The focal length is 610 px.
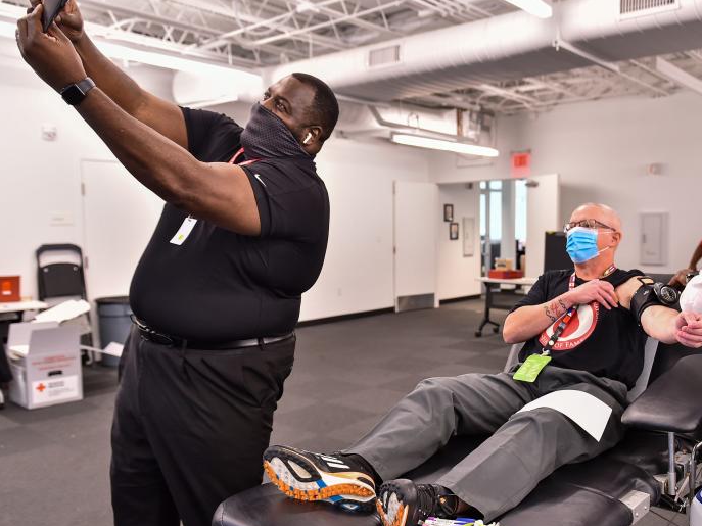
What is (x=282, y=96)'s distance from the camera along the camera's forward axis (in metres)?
1.41

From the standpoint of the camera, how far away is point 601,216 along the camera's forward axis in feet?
7.47

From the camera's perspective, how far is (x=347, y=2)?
5.74m

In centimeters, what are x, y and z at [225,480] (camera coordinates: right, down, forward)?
(-29, 51, 143)

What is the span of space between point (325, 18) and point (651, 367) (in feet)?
16.0

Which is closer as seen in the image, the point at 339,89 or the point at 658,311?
the point at 658,311

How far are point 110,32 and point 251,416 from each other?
452cm

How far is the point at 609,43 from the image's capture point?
421 centimetres

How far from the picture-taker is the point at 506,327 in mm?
2314

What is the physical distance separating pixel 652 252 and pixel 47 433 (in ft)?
23.6

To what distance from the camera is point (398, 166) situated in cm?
938

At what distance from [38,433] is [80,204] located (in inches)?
115

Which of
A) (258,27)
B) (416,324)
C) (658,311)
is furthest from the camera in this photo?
(416,324)

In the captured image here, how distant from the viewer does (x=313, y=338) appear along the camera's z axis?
718cm

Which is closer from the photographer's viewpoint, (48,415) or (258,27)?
(48,415)

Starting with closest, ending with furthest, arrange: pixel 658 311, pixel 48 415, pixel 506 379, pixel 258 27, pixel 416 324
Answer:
pixel 658 311, pixel 506 379, pixel 48 415, pixel 258 27, pixel 416 324

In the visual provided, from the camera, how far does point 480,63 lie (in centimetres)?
481

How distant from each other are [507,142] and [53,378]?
7.10m

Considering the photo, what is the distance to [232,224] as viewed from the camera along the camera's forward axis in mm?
1176

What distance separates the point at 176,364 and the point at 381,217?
7.74 m

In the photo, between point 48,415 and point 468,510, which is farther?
point 48,415

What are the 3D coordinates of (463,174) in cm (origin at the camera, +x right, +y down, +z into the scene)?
(178, -140, 962)

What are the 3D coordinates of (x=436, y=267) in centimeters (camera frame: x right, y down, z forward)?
(141, 7, 994)
